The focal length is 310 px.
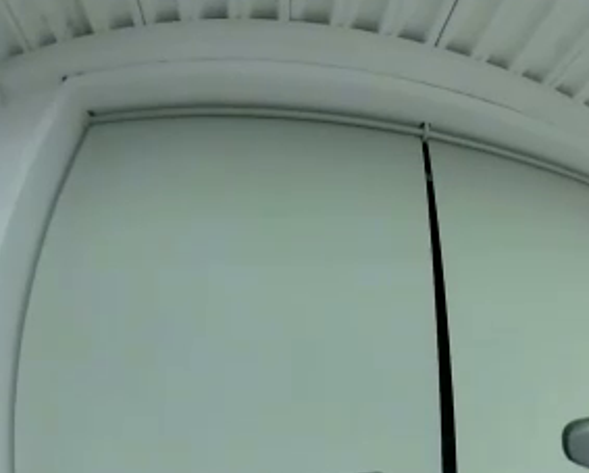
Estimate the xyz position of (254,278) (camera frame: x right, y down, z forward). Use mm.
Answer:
(-158, 159, 1274)

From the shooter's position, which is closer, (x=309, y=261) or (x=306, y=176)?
(x=309, y=261)

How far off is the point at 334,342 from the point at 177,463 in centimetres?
73.1

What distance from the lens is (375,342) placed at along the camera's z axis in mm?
1137

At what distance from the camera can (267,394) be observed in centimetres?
105.6

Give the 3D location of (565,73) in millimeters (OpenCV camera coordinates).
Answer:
(1444, -1086, 1414)

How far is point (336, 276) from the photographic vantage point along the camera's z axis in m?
1.274

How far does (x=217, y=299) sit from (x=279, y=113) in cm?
98.0

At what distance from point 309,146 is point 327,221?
1.413 feet

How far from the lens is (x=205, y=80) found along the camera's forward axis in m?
1.594

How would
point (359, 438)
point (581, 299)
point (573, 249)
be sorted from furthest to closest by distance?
point (573, 249), point (581, 299), point (359, 438)

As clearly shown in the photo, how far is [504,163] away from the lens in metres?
1.600

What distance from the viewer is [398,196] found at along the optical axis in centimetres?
146.6

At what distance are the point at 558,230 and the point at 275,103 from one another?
5.470 ft

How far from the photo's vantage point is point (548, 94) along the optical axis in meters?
1.528

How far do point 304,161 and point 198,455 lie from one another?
131.1cm

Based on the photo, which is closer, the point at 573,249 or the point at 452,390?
the point at 452,390

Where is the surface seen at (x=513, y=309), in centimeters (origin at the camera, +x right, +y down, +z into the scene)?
(97.5, 28.5, 116.6)

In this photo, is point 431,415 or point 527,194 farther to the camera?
point 527,194

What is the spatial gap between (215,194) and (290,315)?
639 millimetres

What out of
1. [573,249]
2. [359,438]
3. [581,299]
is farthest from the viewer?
[573,249]

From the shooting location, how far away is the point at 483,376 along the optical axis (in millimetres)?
1024

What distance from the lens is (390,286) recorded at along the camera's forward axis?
1251mm
